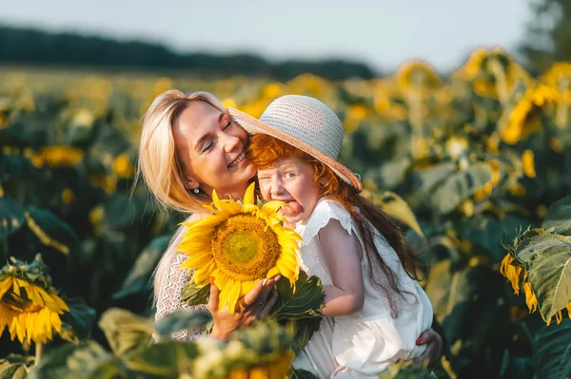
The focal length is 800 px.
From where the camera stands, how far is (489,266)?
301cm

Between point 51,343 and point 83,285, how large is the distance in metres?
1.12

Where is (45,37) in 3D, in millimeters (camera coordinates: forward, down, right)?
(37250, -7049, -11124)

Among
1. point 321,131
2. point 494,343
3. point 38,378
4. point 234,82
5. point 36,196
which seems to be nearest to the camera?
point 38,378

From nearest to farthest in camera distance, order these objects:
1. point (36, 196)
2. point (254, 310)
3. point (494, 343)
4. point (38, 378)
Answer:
point (38, 378) → point (254, 310) → point (494, 343) → point (36, 196)

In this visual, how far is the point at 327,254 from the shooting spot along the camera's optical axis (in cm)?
184

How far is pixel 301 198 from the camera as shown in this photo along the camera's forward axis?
1.93 m

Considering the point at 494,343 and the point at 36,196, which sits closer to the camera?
the point at 494,343

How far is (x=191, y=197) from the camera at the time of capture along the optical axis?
217cm

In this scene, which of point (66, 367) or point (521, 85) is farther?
point (521, 85)

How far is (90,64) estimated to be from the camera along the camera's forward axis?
37.2 m

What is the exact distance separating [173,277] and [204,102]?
1.61 ft

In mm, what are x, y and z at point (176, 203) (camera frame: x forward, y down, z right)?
(2170, 38, -294)

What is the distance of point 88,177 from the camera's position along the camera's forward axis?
16.8 ft

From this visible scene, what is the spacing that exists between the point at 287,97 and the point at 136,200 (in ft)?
8.11

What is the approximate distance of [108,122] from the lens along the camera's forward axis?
6066 millimetres

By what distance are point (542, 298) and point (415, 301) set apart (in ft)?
1.15

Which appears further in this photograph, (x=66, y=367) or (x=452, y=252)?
(x=452, y=252)

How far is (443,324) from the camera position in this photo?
9.37ft

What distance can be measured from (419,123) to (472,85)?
460 mm

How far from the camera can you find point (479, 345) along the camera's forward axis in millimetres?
2779

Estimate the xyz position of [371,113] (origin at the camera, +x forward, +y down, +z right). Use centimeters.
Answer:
(655, -62, 70)

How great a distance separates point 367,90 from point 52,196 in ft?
21.1
